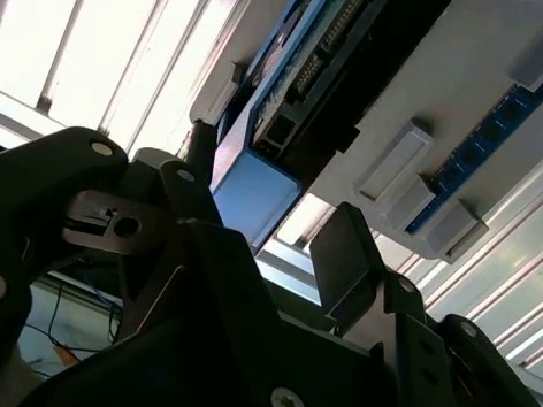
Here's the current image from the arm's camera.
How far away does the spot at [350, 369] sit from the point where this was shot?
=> 8.8 centimeters
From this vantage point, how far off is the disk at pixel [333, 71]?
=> 12.5 centimeters
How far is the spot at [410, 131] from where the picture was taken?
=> 27.8 centimeters
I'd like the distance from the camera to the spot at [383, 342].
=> 9.8 centimeters
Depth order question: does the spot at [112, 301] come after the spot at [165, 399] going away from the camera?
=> Yep
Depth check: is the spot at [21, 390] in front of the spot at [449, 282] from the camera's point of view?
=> Yep
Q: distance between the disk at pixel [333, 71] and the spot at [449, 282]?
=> 27.9 centimeters
